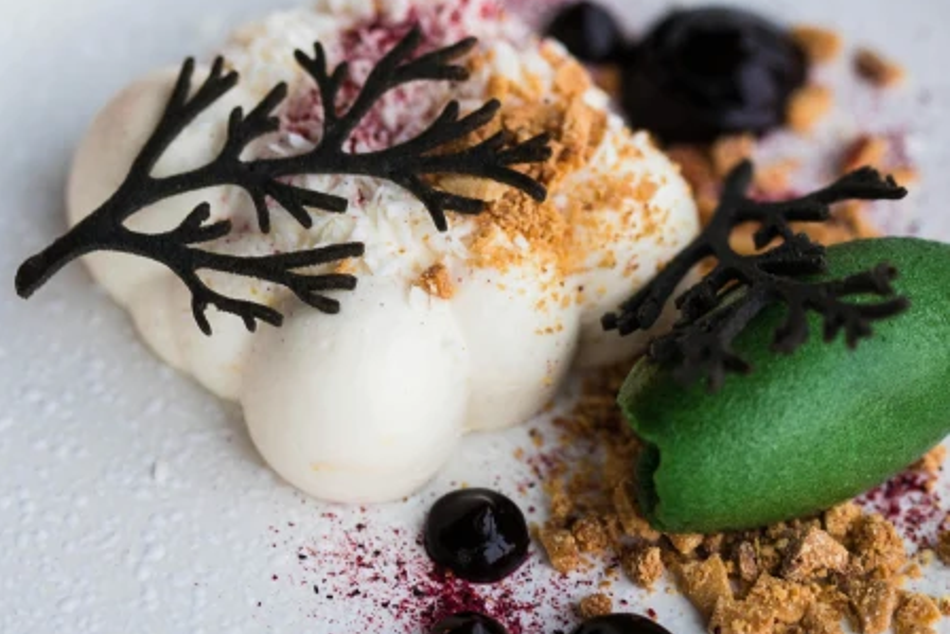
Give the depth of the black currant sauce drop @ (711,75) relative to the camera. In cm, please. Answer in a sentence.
The black currant sauce drop @ (711,75) has a depth from the camera of 47.0 centimetres.

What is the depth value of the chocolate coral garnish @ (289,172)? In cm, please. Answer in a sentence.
The chocolate coral garnish @ (289,172) lies at roughly 41.2 centimetres from the camera.

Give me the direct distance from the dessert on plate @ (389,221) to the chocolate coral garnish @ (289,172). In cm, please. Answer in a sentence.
The distance from the dessert on plate @ (389,221) to the chocolate coral garnish @ (289,172) is 1.6 centimetres.

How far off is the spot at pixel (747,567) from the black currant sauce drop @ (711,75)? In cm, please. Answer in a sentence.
The real-world distance between the black currant sauce drop @ (711,75) and the spot at pixel (747,567) is approximately 9.5 centimetres.

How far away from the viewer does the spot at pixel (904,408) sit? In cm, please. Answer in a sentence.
Along the camera's viewing axis, the spot at pixel (904,408) is 40.8 centimetres out.

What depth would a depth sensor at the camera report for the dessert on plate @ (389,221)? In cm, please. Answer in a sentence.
The camera sees the dessert on plate @ (389,221) at a depth of 41.4 centimetres.

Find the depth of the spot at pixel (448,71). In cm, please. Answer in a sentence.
Looking through the camera, the spot at pixel (448,71) is about 41.8 centimetres away.

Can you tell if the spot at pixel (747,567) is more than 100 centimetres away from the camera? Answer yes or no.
no

